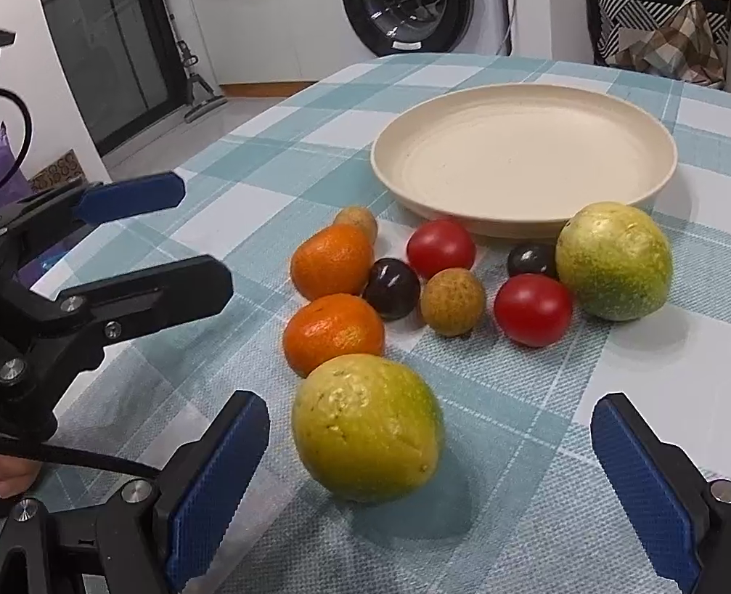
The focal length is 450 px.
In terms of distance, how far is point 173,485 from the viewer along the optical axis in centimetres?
7.6

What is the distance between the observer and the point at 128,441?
0.617 ft

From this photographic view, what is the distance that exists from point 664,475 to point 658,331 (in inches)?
4.61

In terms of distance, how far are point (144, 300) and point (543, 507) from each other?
139 millimetres

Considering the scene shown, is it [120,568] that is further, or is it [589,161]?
[589,161]

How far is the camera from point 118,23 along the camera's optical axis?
171.8 centimetres

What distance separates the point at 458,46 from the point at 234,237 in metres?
1.15

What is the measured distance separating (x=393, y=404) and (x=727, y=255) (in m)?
0.19

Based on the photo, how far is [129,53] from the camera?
1.85m

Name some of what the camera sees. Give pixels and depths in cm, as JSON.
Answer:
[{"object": "empty cream plate", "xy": [522, 158], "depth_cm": 27.3}]

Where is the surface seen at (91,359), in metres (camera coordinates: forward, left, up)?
(0.107, 0.078, -0.018)

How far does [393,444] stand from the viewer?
116mm

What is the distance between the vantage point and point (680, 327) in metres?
0.16

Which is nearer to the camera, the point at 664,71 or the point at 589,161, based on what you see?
the point at 589,161

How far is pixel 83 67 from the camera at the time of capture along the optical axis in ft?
5.59

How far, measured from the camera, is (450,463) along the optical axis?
147 millimetres

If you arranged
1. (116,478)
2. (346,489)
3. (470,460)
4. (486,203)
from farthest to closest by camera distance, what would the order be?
(486,203)
(116,478)
(470,460)
(346,489)

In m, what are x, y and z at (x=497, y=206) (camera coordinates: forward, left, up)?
(0.240, -0.074, 0.051)
